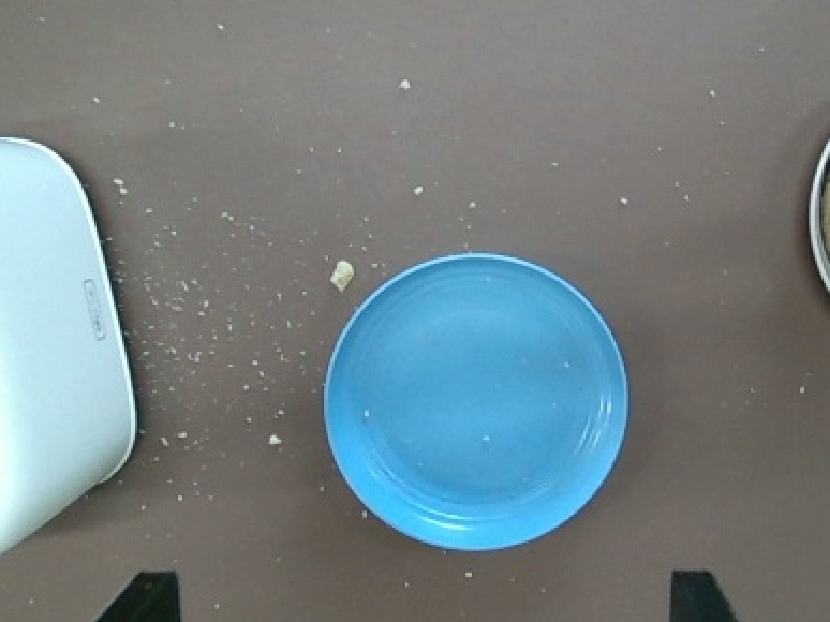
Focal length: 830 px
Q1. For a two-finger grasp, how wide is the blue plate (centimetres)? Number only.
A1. 19.7

